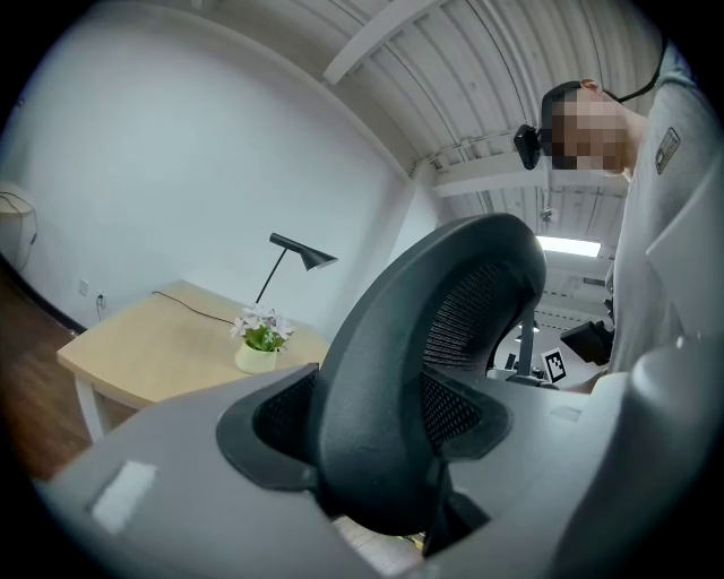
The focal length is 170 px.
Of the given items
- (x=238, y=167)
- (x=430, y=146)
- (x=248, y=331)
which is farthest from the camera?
(x=430, y=146)

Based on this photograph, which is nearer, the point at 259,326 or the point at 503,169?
the point at 259,326

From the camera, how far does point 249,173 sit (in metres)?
0.887

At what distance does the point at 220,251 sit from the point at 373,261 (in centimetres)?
126.4

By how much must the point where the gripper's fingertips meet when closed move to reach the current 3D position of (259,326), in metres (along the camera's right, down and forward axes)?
(-0.294, 0.057, 0.311)

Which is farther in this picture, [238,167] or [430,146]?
[430,146]

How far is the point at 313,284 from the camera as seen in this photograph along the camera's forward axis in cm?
134.8

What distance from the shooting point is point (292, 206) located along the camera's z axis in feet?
3.680

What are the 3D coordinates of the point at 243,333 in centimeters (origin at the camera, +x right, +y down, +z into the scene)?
(-34.2, 13.4, 42.1)

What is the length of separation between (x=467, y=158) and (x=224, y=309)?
2.508 meters

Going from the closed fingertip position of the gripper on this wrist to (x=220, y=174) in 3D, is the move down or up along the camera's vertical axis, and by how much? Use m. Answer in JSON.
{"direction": "up", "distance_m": 0.763}

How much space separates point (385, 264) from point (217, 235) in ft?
4.234

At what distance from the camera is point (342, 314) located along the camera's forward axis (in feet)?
5.169

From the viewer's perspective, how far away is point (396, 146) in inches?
58.89

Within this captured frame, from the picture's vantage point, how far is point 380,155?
4.885 ft

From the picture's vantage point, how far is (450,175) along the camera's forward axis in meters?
1.587

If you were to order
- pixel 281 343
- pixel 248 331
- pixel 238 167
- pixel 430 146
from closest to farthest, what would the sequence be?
pixel 248 331, pixel 281 343, pixel 238 167, pixel 430 146

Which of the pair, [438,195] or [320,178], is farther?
[438,195]

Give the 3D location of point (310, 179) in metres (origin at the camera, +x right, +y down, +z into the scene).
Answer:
(-0.406, -0.822, 1.153)

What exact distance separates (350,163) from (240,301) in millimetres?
1428

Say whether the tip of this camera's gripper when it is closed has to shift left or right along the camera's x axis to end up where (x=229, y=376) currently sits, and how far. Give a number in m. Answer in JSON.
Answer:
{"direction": "left", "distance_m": 0.358}

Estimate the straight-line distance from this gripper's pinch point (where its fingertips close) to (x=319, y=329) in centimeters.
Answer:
142.9

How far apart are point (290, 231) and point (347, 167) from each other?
766 mm

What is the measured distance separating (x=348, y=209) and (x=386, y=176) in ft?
2.039

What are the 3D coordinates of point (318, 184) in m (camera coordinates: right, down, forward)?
(-0.353, -0.796, 1.200)

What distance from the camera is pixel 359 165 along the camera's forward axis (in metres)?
1.375

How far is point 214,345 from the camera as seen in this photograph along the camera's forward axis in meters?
0.430
